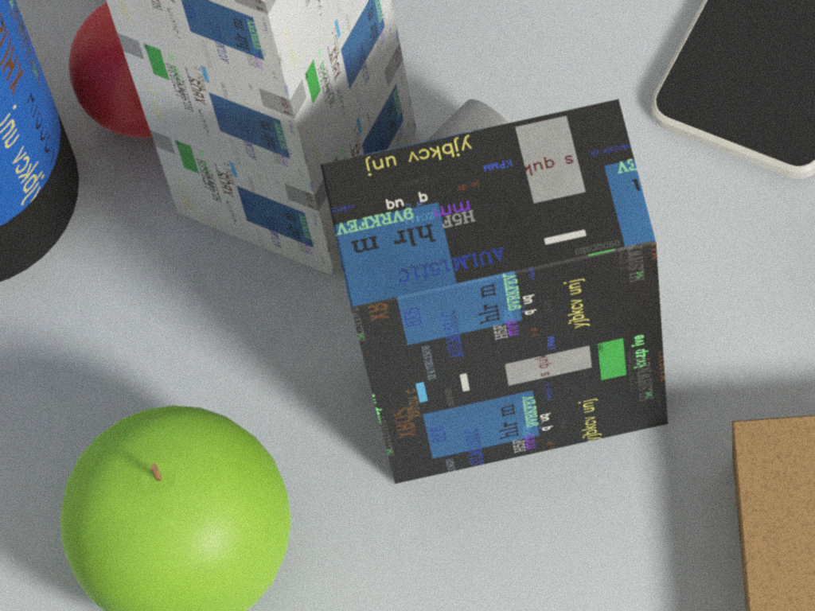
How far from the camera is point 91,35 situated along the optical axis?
1.298 m

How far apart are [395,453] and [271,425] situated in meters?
0.063

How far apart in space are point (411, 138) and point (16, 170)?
0.537ft

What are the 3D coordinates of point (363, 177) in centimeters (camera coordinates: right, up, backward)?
(-1.5, 4.4, -114.6)

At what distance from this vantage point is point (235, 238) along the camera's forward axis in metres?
1.311

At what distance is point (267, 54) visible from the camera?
1152 mm

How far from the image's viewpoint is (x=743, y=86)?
4.299 feet

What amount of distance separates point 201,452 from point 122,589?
0.056m

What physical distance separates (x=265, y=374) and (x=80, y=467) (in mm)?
107

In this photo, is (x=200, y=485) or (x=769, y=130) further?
(x=769, y=130)

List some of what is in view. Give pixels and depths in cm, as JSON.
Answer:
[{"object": "box", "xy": [503, 289], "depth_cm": 113.3}]

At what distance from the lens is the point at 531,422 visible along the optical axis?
4.044ft

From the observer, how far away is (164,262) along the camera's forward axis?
51.56 inches

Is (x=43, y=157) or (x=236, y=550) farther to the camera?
(x=43, y=157)

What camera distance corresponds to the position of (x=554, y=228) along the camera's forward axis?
113.0 centimetres

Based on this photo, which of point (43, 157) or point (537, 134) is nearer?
point (537, 134)

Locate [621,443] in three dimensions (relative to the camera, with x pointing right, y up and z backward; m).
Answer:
(0.081, -0.052, -1.257)

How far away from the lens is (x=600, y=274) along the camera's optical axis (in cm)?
113.7
